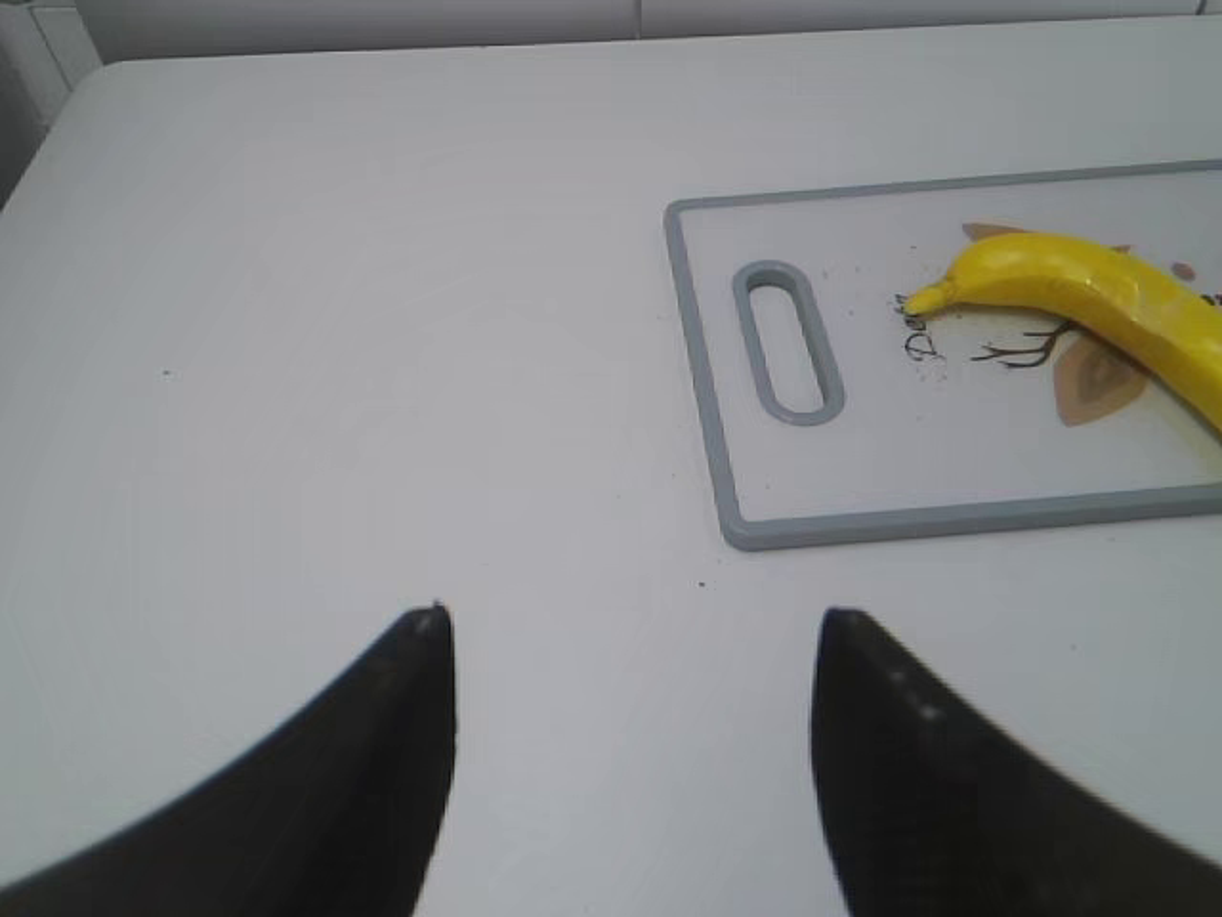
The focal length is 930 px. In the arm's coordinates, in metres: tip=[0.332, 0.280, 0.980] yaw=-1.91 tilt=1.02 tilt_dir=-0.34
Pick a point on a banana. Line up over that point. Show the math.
Banana: pixel (1083, 281)
Where the gripper would land: below the picture
Gap right in the picture ≈ 0.212 m
Gap up in the picture ≈ 0.277 m
Picture right, in the arm's axes = (cos(yaw), sin(yaw)) = (cos(-1.91), sin(-1.91)) = (-0.333, -0.943)
Picture up, in the arm's axes = (-sin(yaw), cos(yaw)) = (0.943, -0.333)
Move = gap right × picture right + gap up × picture up = 0.212 × (-0.333, -0.943) + 0.277 × (0.943, -0.333) = (0.191, -0.292) m
New position = tip + move = (0.332, 0.280) + (0.191, -0.292) = (0.523, -0.012) m
Distance to move = √(0.191² + (-0.292)²) = 0.349 m
Lined up before the move (within 0.02 m)? 0.349 ≥ 0.02, so no
